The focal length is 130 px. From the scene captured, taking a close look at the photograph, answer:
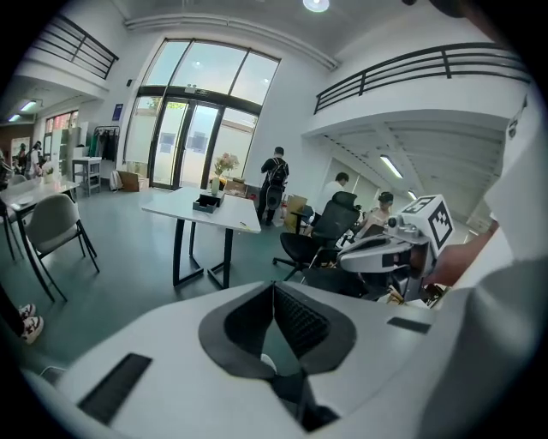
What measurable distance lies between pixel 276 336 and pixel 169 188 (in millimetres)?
3981

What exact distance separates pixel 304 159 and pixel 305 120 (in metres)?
1.13

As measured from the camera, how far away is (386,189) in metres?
4.91

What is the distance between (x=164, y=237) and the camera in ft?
4.63

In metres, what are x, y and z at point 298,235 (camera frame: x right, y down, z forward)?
(0.320, 0.221, 1.658)

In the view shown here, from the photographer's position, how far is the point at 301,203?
388.3 cm

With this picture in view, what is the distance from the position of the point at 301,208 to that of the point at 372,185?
3.59 m

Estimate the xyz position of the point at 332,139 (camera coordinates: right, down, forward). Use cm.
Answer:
(176.2, -237.5, 333.1)

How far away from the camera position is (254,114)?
288.5 centimetres

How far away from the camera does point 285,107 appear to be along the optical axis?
2.82m

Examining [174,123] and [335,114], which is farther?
[174,123]

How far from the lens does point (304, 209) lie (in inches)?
155.49

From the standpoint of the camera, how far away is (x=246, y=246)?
6.214 ft

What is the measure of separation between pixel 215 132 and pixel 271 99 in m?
1.70

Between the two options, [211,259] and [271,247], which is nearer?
[211,259]

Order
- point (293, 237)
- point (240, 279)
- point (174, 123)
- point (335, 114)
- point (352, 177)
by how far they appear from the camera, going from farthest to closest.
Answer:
point (352, 177) > point (174, 123) > point (335, 114) > point (293, 237) > point (240, 279)

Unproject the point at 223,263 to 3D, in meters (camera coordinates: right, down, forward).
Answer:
(-0.568, 0.507, 1.348)

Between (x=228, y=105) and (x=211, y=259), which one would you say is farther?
(x=228, y=105)

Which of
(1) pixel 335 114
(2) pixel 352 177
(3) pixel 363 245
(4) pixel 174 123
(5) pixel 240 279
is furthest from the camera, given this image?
(2) pixel 352 177

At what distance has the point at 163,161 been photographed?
2.65 meters

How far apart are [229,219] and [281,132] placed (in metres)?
3.30

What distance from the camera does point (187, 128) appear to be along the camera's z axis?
2542mm

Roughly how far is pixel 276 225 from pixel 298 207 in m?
1.19
